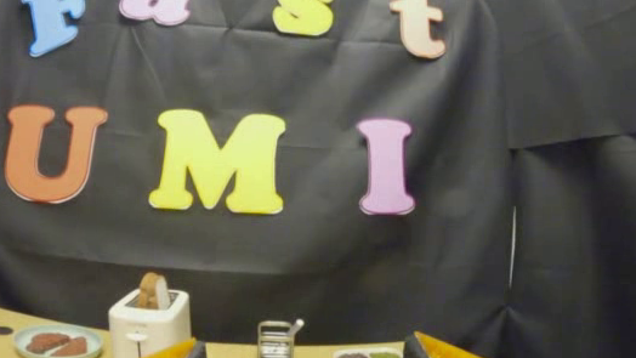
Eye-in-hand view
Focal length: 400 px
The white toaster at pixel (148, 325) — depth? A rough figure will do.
approximately 57 centimeters
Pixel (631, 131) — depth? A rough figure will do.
approximately 74 centimeters
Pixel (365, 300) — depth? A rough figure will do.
approximately 101 centimeters
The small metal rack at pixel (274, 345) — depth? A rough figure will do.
approximately 71 centimeters
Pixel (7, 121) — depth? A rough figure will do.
approximately 94 centimeters
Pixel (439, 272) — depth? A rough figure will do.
approximately 105 centimeters
